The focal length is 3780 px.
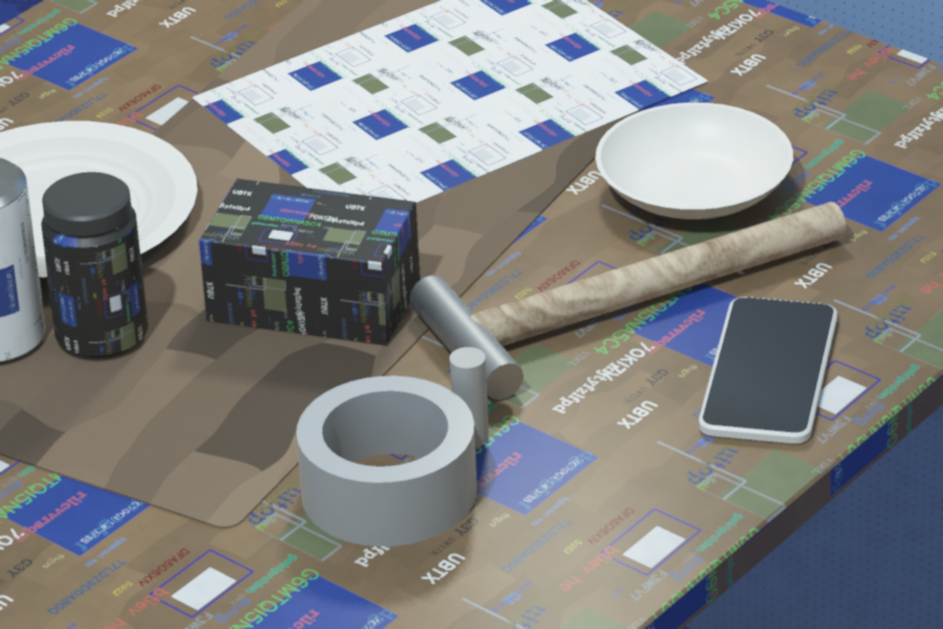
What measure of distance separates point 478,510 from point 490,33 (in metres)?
0.555

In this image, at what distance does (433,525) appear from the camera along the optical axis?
225.0 cm

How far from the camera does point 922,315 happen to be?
242.2 centimetres

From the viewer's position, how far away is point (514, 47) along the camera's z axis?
8.893 ft

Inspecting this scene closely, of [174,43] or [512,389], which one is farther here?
[174,43]

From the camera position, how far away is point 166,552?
225.2 centimetres

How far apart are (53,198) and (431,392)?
27.8 cm

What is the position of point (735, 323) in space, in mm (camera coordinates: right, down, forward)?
(168, 6, 2409)

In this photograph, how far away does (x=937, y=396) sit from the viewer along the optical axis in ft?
7.803

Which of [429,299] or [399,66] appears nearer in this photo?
[429,299]

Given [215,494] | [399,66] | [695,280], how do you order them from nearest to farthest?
[215,494]
[695,280]
[399,66]

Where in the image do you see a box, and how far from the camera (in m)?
(310, 261), 2.393 m

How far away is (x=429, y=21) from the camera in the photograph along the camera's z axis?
274.6 cm

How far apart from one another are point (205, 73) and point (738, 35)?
38.2cm

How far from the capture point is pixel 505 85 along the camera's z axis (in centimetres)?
266.9

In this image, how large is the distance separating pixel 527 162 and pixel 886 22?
0.424m

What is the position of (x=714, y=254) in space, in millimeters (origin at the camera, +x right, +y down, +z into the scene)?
(157, -39, 2445)

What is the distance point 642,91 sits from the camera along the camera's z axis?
8.710ft
